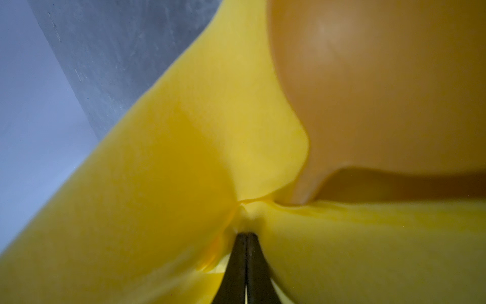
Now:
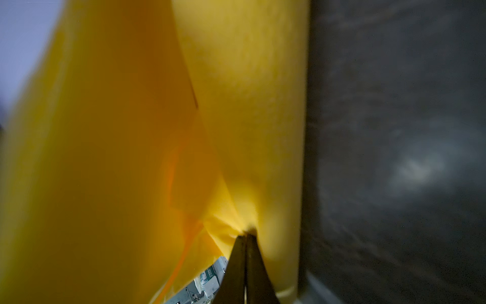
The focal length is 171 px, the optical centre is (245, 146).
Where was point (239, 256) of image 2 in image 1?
on the gripper
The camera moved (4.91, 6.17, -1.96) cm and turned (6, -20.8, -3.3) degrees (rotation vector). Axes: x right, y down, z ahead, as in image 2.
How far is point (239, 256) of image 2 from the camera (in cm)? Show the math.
Same point in image 1: it moves with the camera, so can't triangulate
Estimated depth ~ 7.5 cm
